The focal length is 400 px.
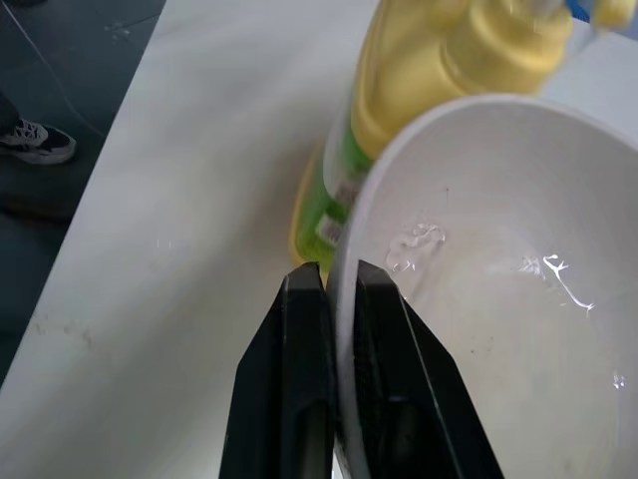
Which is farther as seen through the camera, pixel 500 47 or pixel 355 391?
pixel 500 47

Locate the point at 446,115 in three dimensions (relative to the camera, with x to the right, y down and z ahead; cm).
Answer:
(3.7, -3.4, 10.9)

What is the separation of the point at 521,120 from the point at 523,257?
0.06 m

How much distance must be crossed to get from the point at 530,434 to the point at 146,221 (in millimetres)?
233

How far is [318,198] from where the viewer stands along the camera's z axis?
192 millimetres

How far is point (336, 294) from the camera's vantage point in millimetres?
75

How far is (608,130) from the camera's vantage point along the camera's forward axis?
4.90 inches

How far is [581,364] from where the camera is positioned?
0.466 feet

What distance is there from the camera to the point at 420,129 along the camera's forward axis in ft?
0.34

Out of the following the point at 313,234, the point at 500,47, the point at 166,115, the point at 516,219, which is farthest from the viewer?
the point at 166,115

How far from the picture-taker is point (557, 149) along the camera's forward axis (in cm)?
12.9

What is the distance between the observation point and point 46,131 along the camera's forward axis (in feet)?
3.67

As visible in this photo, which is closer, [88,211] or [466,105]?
[466,105]

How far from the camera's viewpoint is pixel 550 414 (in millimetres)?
134

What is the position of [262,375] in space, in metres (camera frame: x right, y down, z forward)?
(-0.008, 0.022, 0.062)

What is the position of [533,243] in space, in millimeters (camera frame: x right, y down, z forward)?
(85, 2, 150)

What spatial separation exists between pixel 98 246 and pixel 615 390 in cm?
26.5

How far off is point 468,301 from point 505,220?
34 millimetres

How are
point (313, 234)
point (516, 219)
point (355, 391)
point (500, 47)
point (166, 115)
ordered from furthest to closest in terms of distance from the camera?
point (166, 115)
point (313, 234)
point (516, 219)
point (500, 47)
point (355, 391)

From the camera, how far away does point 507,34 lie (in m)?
0.10

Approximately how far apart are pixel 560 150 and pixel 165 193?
0.745ft

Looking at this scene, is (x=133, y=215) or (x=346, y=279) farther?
(x=133, y=215)

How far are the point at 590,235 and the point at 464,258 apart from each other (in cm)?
4.9
